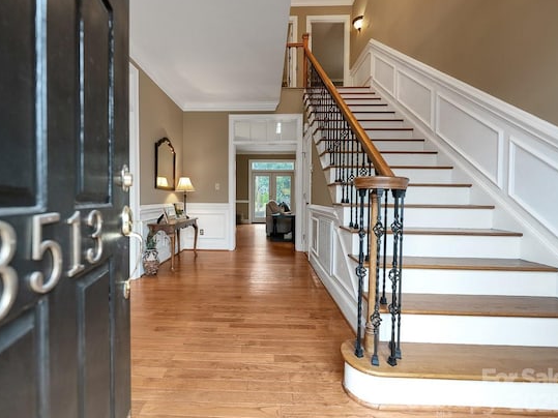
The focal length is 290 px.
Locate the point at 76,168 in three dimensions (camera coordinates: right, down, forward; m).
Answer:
(-0.43, -0.09, 0.58)

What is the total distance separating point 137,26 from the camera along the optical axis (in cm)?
268

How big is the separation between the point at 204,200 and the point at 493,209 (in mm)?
4109

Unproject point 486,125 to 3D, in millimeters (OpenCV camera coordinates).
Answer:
(1668, -677, 2497)

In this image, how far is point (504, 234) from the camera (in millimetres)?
2185

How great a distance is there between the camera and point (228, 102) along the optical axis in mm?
5020

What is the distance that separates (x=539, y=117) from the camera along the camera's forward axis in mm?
2007

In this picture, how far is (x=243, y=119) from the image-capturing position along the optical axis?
203 inches

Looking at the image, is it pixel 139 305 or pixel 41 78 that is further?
pixel 139 305

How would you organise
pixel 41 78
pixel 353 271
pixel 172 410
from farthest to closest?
pixel 353 271 > pixel 172 410 > pixel 41 78

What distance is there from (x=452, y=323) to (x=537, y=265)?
2.60 ft

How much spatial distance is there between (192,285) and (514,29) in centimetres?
353

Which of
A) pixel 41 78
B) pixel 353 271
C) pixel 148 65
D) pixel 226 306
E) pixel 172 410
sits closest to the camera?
pixel 41 78

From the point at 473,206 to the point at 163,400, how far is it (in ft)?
8.56

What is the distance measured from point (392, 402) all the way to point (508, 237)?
4.90 ft

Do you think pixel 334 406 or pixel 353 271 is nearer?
pixel 334 406

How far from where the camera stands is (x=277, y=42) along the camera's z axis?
3.05 metres

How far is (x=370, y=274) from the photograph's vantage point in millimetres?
1537

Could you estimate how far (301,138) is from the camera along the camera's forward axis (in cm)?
519

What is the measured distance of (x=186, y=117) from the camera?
16.7 feet

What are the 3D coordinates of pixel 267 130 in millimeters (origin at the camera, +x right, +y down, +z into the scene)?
(-241, -1507, 5605)

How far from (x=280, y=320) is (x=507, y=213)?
6.23 ft
